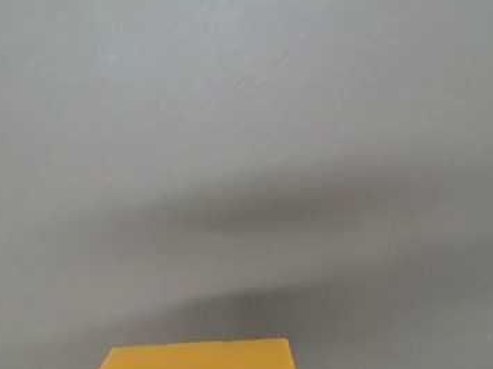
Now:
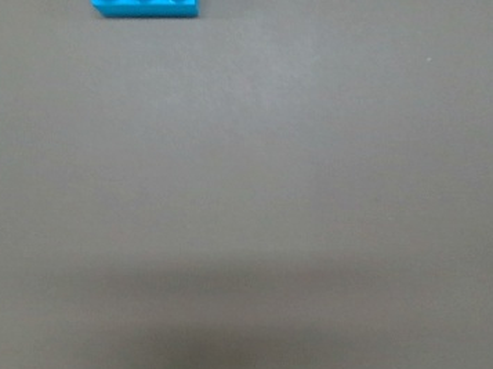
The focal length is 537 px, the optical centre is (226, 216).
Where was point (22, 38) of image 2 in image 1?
out of view
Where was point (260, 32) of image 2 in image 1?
out of view
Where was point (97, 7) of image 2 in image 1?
out of view
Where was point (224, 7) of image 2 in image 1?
out of view
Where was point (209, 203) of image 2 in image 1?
out of view
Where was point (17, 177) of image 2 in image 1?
out of view
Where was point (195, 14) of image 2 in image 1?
out of view
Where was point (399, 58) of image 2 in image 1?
out of view
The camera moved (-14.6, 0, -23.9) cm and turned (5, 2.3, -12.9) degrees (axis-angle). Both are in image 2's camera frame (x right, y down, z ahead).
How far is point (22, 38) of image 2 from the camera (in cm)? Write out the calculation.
Match in image 1: out of view, so can't triangulate
Depth ~ 51.5 cm
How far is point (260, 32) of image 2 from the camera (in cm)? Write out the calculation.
Match in image 1: out of view, so can't triangulate
Depth ~ 50.9 cm
